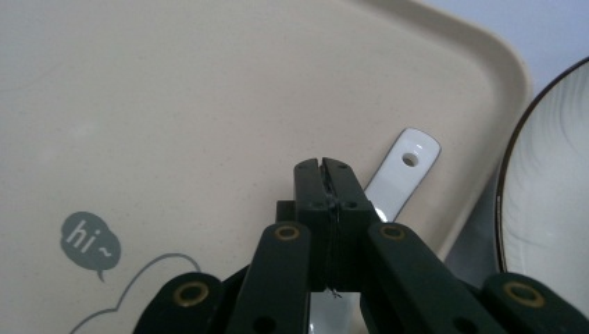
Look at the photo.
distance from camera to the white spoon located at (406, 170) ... 12.8 centimetres
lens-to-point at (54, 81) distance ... 16.2 centimetres
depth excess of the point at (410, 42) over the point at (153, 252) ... 3.3 centimetres
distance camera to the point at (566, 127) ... 11.7 centimetres
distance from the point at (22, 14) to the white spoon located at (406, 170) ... 24.1 centimetres
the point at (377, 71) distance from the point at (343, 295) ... 10.8 centimetres
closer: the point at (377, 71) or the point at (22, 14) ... the point at (377, 71)
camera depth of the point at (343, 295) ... 8.8 centimetres
